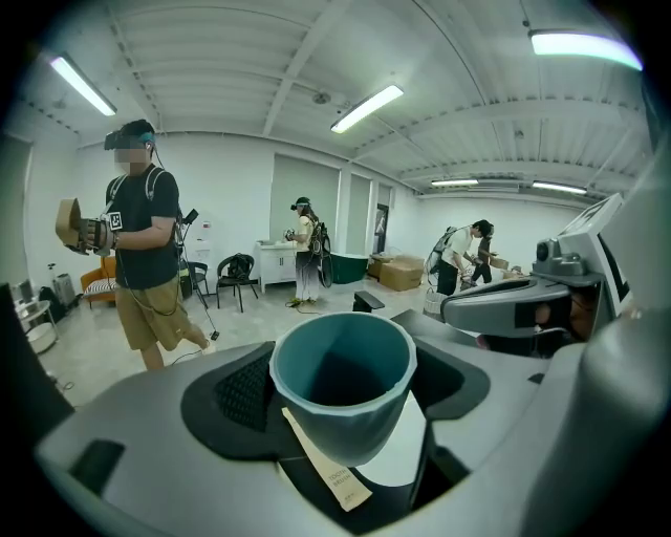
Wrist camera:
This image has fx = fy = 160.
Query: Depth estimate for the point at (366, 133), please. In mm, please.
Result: 2189 millimetres
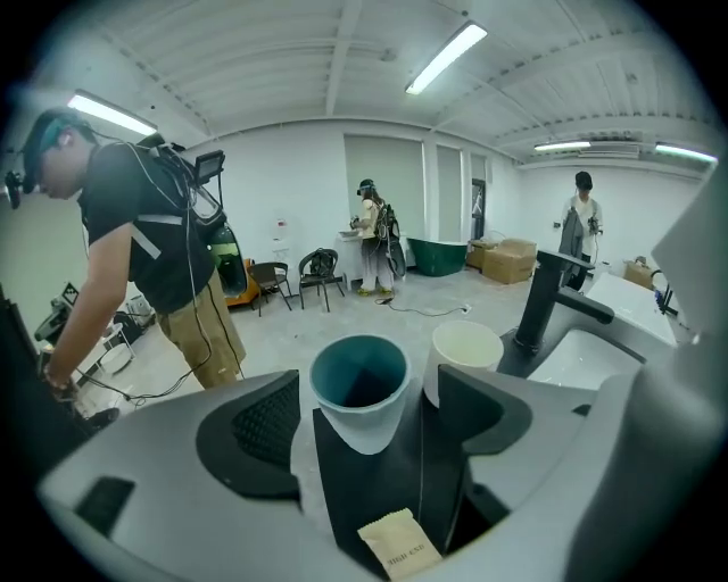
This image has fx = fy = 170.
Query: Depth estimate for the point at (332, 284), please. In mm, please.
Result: 2736 millimetres
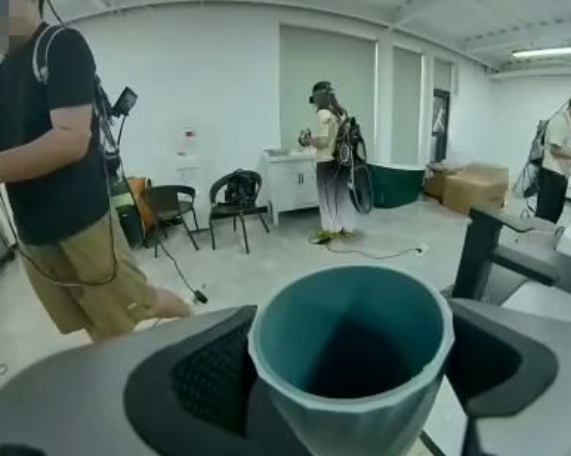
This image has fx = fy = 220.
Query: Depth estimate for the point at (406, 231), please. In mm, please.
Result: 2076 millimetres
